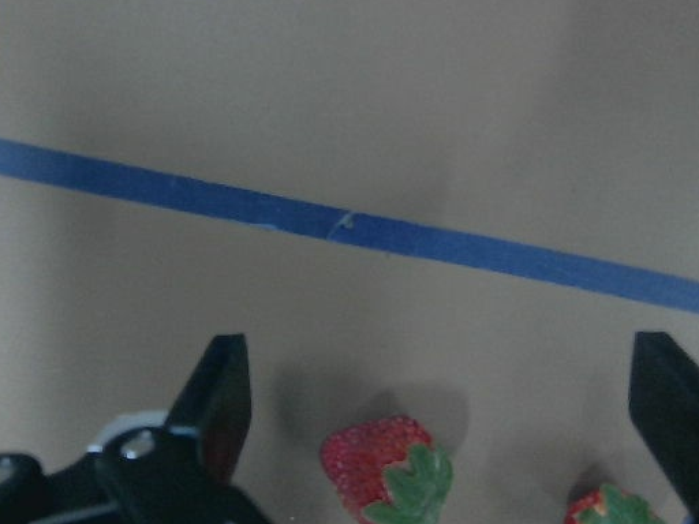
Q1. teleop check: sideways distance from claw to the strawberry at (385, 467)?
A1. Close to 0.5 in left.

